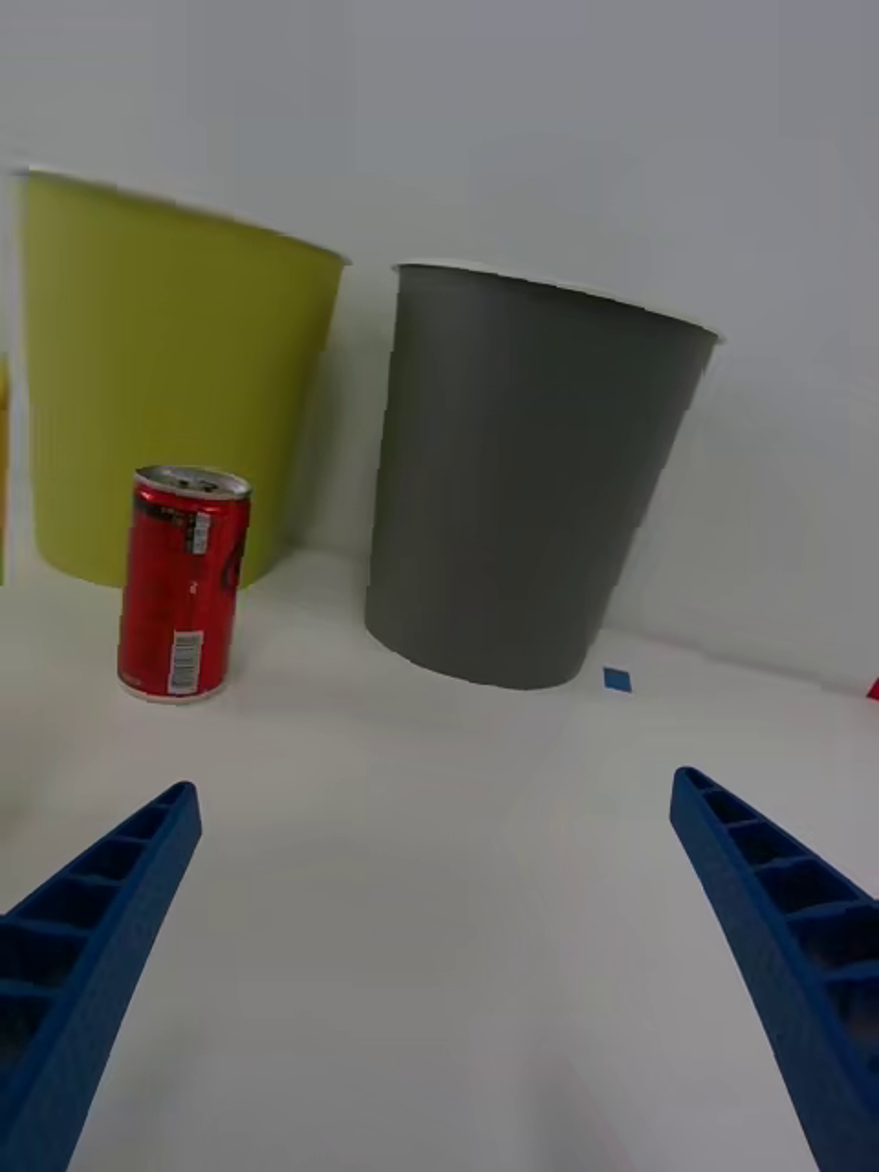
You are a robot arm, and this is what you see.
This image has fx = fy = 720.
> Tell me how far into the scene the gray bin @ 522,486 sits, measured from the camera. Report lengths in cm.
Roughly 39.5 centimetres from the viewpoint.
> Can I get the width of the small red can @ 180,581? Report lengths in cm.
Best guess: 4.8 centimetres.
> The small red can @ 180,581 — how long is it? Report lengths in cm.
Roughly 11.1 centimetres at its longest.
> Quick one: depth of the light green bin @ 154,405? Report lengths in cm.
It's about 41.5 centimetres away.
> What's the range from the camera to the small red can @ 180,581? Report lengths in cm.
31.9 centimetres or so.
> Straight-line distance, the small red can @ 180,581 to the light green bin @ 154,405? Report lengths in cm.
Close to 15.0 centimetres.
